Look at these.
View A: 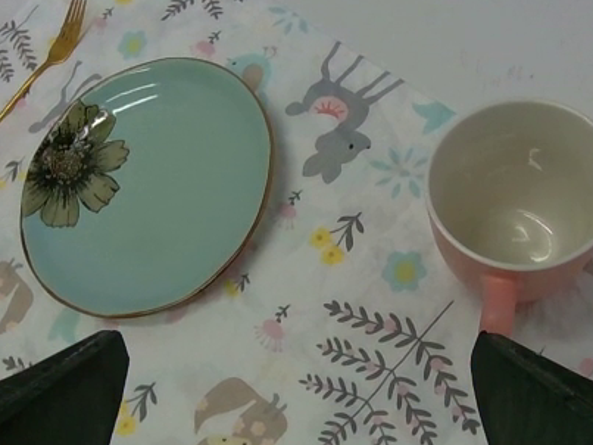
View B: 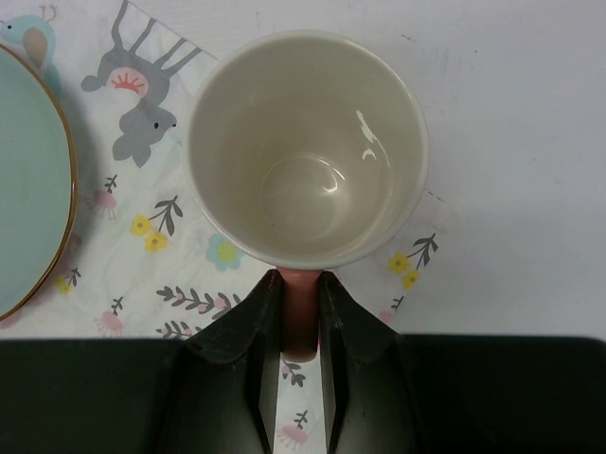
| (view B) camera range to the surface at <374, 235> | 5.2 in |
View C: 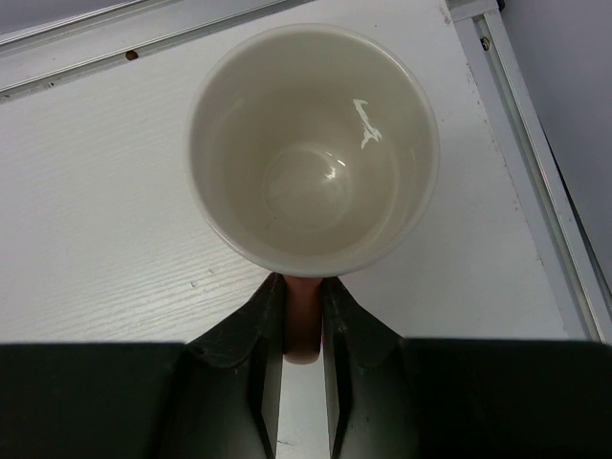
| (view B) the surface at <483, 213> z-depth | 9.5 in |
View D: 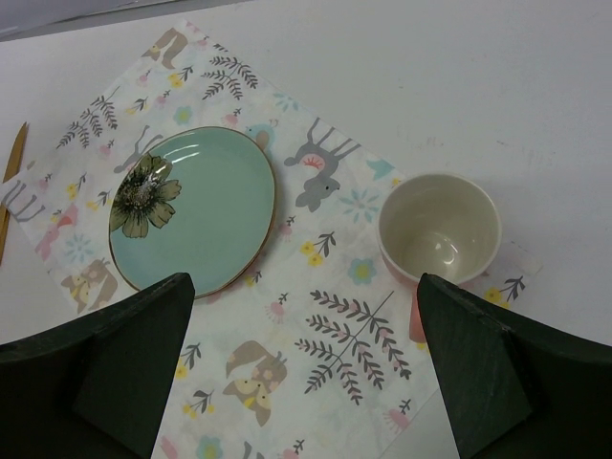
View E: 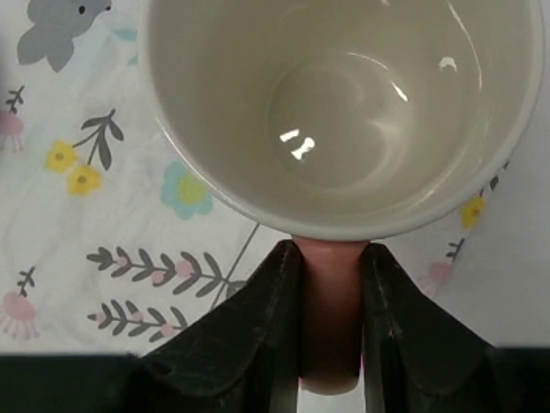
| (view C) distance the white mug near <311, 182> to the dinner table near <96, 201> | 5.4 in |
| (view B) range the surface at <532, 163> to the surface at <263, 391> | 9.5 in |
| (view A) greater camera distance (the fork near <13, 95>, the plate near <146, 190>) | the fork |
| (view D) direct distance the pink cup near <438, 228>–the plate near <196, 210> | 9.9 in |
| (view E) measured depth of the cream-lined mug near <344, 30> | 6.4 in |
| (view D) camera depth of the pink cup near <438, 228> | 13.3 in |
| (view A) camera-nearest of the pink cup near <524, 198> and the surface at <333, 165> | the pink cup near <524, 198> |
